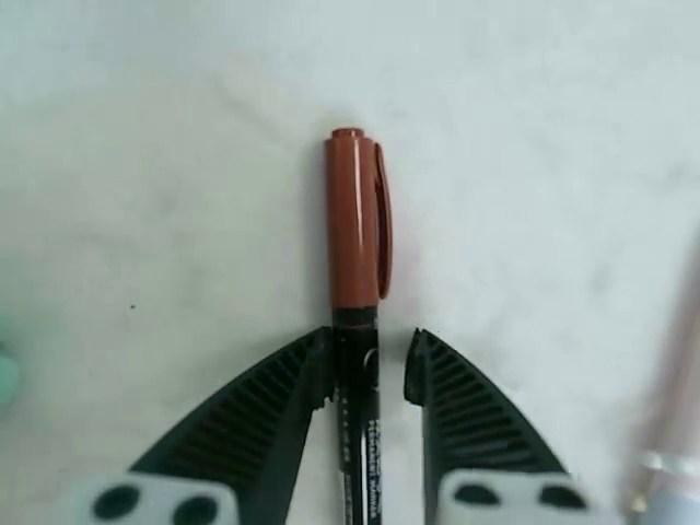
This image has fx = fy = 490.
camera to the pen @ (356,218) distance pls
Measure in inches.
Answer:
around 5.1 inches
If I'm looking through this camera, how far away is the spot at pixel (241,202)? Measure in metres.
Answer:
around 0.135 metres
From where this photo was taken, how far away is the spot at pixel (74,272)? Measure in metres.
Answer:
around 0.134 metres
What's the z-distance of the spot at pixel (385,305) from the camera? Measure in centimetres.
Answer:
around 14.0 centimetres
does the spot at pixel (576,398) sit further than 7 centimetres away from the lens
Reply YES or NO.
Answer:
YES
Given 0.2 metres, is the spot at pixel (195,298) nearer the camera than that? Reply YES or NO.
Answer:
YES
